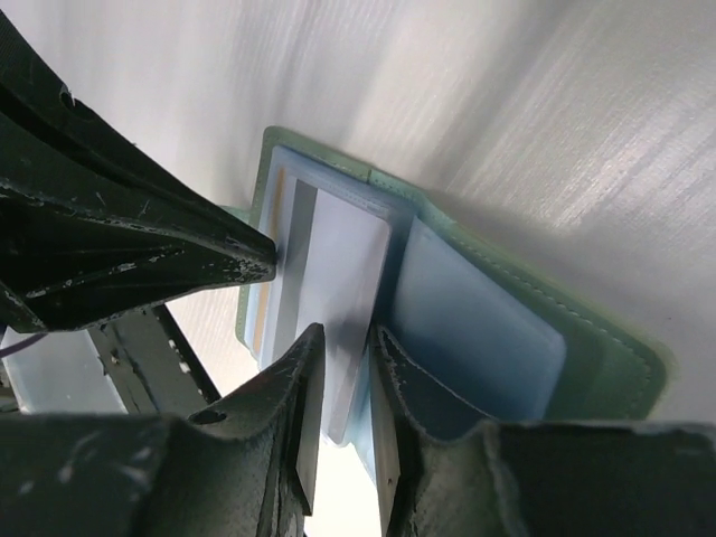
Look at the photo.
- Which has more distance from the camera: the surface at 222,328 or the surface at 92,130?
- The surface at 222,328
- Say the depth of the surface at 450,104.
- 12cm
- Estimate the camera's range to the surface at 519,104.
- 11cm
- Which object lies further away from the lens, the surface at 276,241 or the surface at 503,376?
- The surface at 276,241
- What depth would a depth sensor at the camera report for the surface at 460,52?
- 12cm
